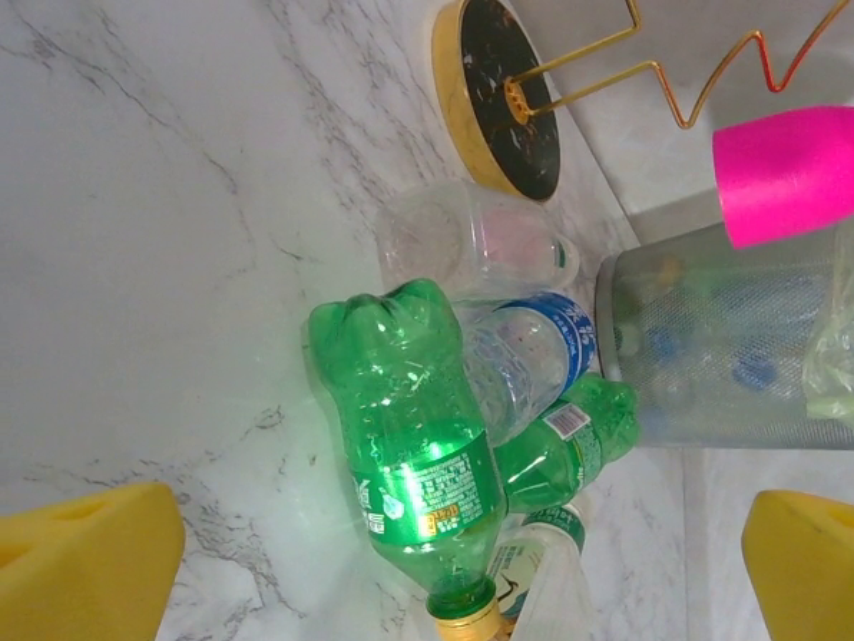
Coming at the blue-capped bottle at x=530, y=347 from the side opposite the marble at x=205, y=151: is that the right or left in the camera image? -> Right
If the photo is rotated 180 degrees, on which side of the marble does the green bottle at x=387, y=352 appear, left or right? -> Left
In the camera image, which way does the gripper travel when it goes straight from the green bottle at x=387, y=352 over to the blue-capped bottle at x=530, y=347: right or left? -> Right
